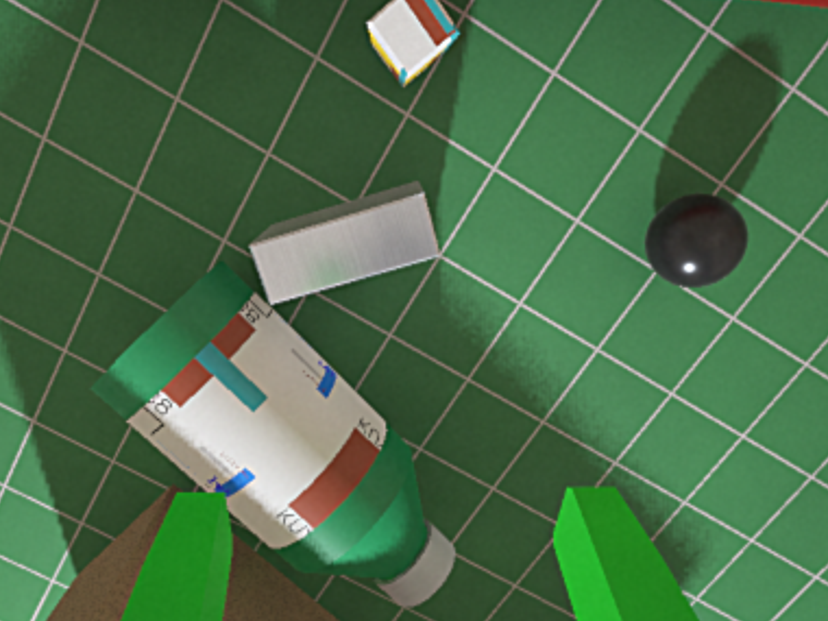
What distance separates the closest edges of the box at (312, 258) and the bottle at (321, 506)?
~0.2 inches.
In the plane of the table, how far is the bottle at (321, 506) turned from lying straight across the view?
~48°.
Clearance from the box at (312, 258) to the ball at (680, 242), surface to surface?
~2.8 inches.
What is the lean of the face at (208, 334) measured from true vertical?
~50°.
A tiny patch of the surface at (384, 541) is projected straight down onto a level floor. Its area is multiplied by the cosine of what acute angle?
~38°.
